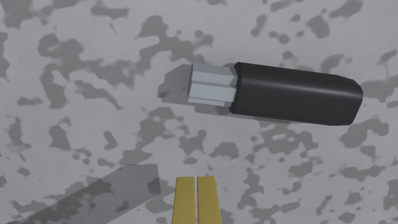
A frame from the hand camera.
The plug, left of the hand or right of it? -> Right
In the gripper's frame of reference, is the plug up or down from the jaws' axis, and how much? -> Up: 3.5 cm
